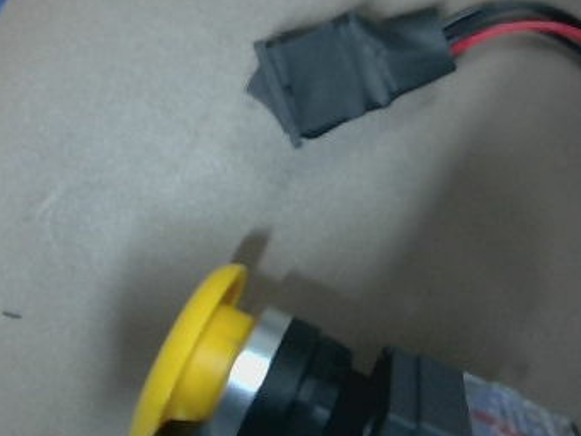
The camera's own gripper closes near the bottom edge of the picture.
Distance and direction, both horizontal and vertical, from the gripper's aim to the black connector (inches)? left by 0.6 inches, then up by 2.8 inches
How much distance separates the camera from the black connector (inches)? approx. 5.8 inches
